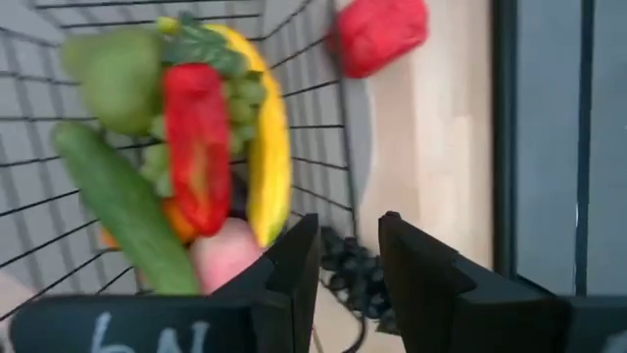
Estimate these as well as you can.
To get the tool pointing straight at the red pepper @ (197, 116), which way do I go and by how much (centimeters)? Correction is 7.8cm to the left and 2.5cm up.
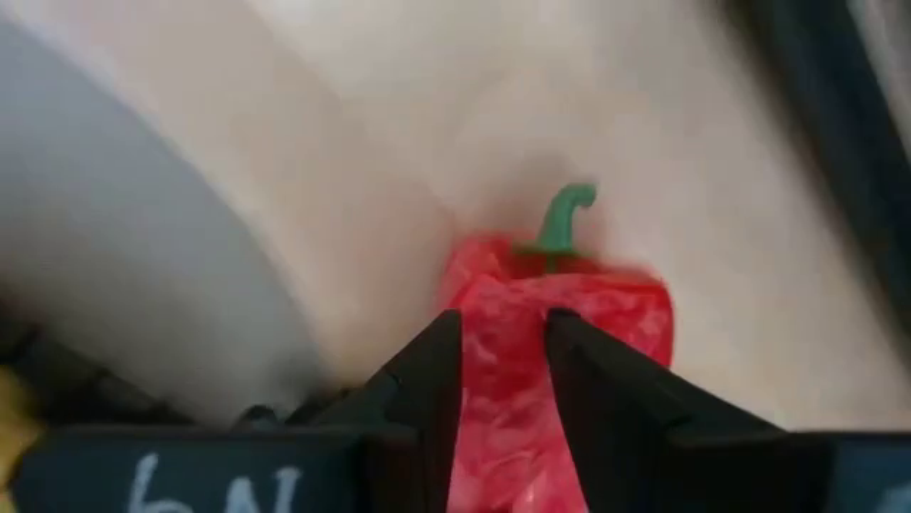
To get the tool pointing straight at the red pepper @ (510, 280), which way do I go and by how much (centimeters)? Correction is 0.3cm to the right and 0.9cm up.
